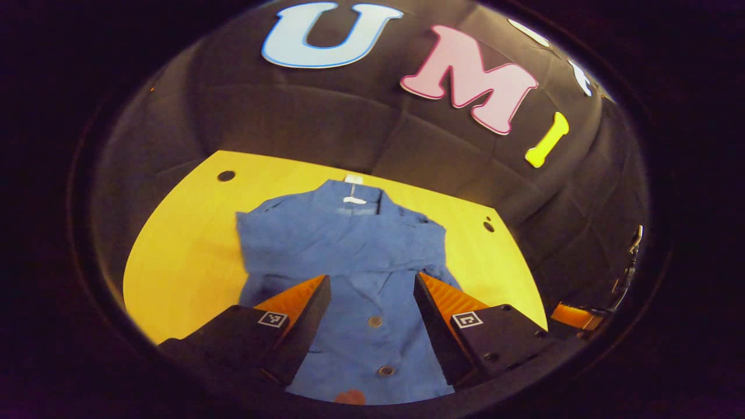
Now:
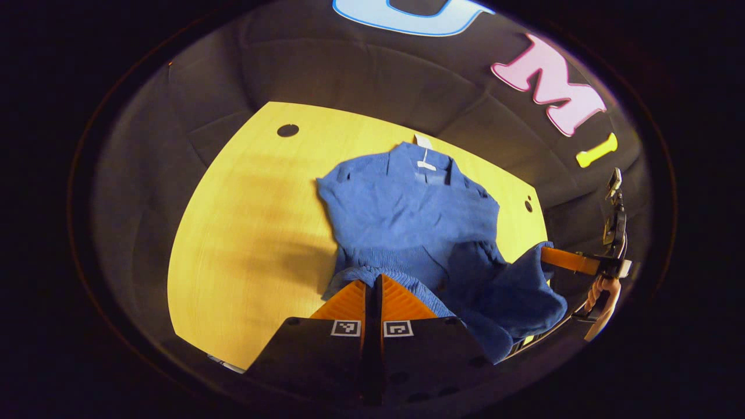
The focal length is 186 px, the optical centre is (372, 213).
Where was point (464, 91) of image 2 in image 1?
[383, 118]
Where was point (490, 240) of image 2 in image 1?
[438, 265]
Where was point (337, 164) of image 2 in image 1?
[262, 203]
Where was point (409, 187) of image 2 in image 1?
[329, 220]
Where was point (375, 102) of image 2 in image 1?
[305, 145]
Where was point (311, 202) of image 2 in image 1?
[232, 237]
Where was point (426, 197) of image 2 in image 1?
[349, 227]
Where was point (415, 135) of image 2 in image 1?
[348, 174]
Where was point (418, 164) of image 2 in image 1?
[345, 199]
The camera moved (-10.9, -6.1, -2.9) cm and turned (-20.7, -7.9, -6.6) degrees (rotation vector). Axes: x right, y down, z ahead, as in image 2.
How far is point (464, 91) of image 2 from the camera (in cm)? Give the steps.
In image 1: (383, 118)
Lens distortion: too large to triangulate
Estimated depth ≈ 31.9 cm
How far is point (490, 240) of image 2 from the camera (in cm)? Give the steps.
In image 1: (438, 265)
Lens distortion: too large to triangulate
Estimated depth ≈ 36.8 cm
